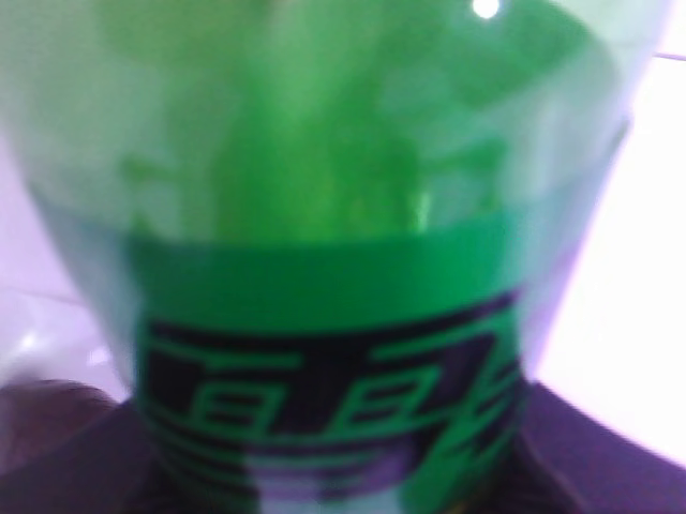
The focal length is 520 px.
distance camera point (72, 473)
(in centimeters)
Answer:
6.3
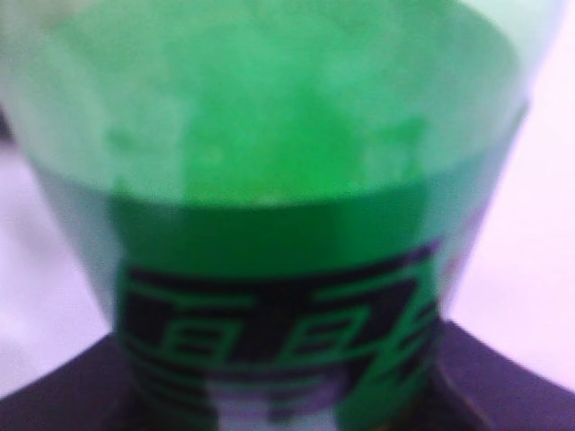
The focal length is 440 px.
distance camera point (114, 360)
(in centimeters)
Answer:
7.4
